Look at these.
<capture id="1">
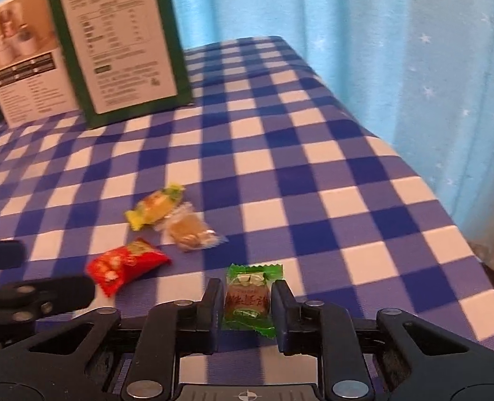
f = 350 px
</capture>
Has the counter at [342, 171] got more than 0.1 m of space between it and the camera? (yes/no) yes
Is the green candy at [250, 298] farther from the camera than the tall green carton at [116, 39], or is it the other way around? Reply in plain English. Probably the tall green carton.
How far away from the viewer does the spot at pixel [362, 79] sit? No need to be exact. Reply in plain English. Its depth is about 0.65 m.
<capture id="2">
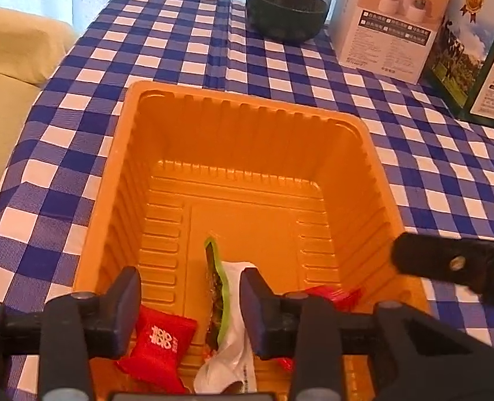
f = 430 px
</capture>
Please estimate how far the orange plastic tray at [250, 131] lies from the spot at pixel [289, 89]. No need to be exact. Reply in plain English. My estimate is 0.17 m.
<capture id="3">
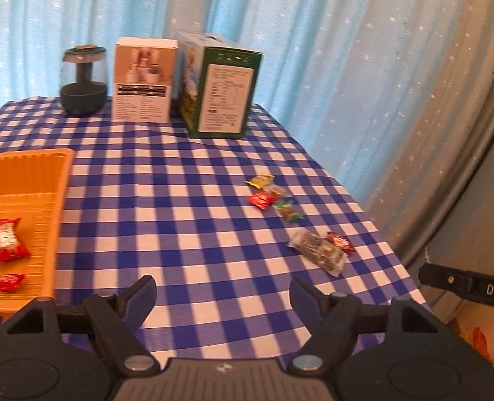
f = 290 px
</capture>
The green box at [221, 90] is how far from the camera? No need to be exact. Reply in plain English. Roughly 0.56 m.
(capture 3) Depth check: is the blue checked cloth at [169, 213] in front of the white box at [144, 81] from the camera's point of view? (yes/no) yes
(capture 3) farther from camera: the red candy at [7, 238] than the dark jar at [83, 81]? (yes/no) no
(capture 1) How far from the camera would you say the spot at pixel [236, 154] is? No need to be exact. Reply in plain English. 0.29 m from the camera.
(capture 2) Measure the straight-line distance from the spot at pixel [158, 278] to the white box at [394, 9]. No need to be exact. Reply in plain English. They're about 0.48 m apart.
